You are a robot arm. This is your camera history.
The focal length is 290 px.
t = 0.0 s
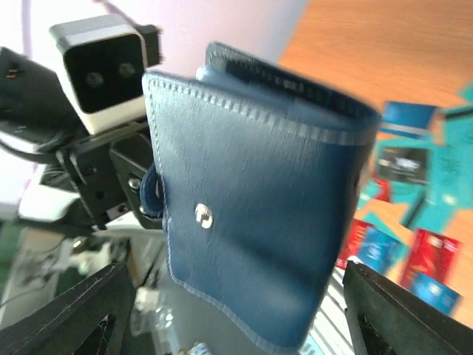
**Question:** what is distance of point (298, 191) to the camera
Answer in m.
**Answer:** 0.083 m

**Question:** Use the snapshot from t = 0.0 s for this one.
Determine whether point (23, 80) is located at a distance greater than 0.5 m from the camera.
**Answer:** nope

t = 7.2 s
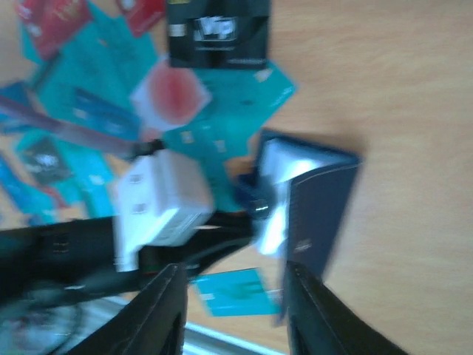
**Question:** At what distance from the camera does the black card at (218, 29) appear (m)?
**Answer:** 0.213 m

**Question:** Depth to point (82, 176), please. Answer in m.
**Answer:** 0.330 m

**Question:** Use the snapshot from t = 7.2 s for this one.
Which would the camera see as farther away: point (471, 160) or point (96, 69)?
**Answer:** point (96, 69)

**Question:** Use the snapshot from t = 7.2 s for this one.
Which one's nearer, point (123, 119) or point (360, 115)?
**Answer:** point (360, 115)

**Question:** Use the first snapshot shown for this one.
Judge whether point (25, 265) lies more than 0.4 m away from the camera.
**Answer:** yep

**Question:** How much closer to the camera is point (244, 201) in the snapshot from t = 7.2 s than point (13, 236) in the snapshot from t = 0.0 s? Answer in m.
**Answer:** 0.578 m

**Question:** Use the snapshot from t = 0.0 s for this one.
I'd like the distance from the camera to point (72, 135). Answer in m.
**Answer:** 0.231 m

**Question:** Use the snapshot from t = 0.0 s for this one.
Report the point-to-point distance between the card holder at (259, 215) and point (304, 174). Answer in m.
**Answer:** 0.022 m

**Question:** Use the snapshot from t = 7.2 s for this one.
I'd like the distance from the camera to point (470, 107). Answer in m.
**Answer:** 0.171 m

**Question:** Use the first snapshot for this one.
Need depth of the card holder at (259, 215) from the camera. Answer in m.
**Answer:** 0.093 m

